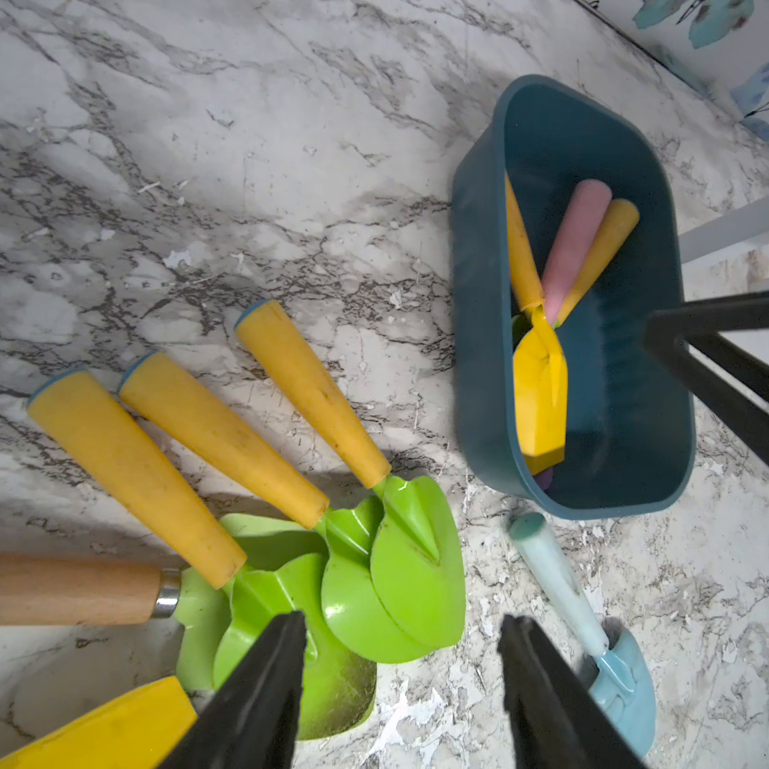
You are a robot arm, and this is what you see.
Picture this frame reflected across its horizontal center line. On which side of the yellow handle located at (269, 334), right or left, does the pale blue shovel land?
right
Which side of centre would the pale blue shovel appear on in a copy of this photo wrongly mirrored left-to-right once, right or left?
left
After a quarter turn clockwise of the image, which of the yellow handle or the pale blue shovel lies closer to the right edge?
the yellow handle
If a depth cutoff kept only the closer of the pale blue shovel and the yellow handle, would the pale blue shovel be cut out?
yes
